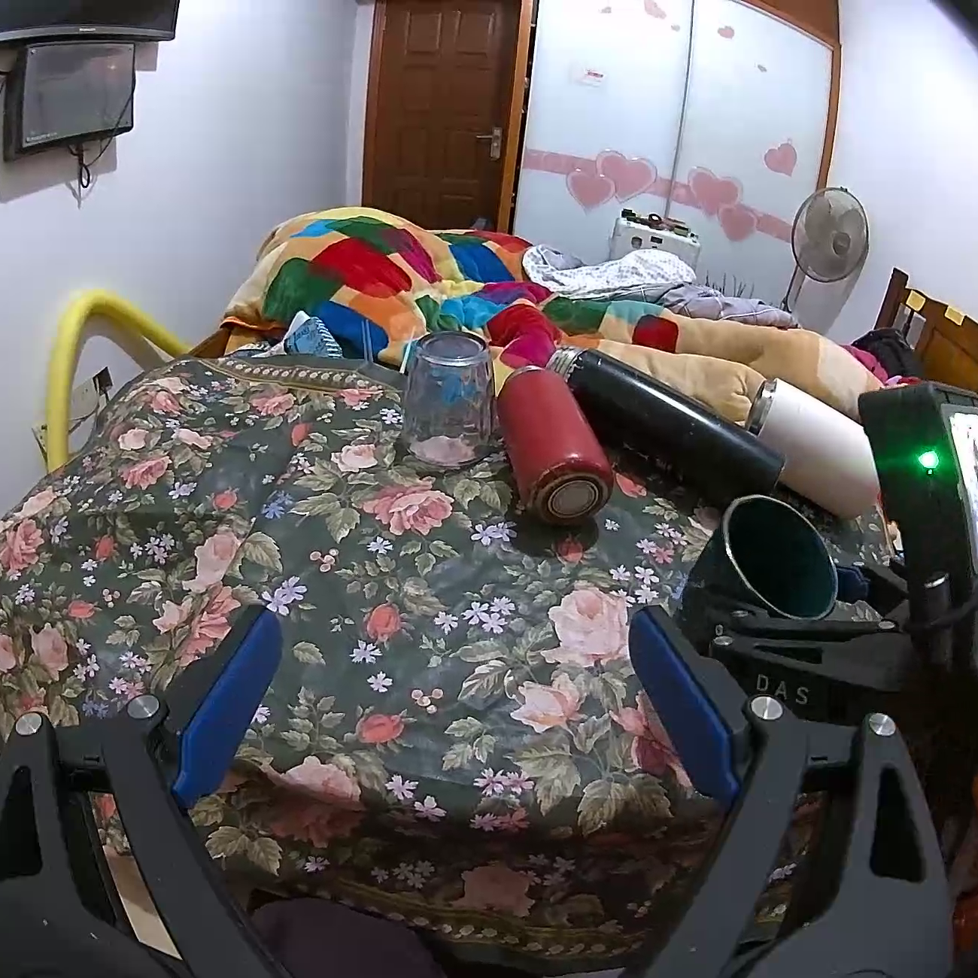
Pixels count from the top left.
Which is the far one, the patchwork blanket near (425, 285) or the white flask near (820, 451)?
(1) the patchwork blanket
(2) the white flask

(1)

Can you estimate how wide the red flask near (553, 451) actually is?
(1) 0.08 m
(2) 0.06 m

(2)

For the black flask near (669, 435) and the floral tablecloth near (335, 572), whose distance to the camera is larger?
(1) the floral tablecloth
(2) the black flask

(2)

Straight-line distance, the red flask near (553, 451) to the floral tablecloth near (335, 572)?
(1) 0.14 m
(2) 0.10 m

(1)

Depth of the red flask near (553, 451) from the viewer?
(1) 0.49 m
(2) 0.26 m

(2)

